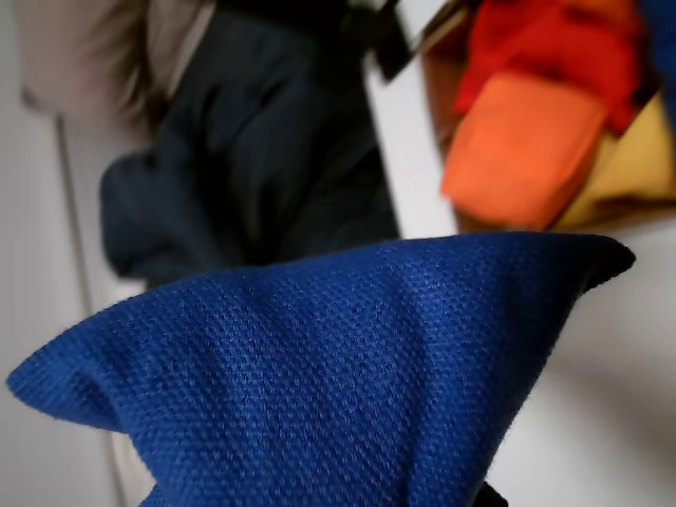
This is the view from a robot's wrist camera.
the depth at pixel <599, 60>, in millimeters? Approx. 169 millimeters
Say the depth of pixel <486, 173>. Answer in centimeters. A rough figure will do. Approx. 20 centimeters
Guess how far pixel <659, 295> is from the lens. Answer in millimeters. Approx. 232 millimeters
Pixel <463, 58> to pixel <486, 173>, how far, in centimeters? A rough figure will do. Approx. 9 centimeters
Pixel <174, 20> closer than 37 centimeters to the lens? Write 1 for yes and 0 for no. 0
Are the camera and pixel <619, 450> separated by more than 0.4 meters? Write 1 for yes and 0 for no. 0
